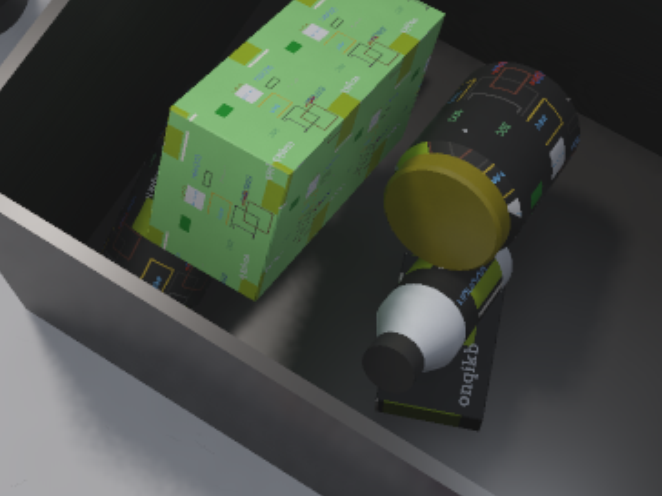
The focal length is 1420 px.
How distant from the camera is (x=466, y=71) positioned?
923mm

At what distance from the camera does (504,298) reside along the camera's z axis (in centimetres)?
86.8

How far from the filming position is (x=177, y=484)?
2.738ft

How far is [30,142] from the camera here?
0.74m

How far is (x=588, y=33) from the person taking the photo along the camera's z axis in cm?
82.5

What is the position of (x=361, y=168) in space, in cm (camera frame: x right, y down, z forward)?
(1.6, -4.3, 76.3)

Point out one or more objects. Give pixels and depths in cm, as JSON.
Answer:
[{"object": "bottle", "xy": [430, 320], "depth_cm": 74.9}, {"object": "box", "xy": [290, 128], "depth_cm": 66.5}, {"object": "jar", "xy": [481, 166], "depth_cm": 73.7}]

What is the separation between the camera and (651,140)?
889 millimetres

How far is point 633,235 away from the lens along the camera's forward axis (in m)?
0.88

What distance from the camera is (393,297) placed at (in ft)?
2.50

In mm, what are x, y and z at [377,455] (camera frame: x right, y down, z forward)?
(21, 93, 638)
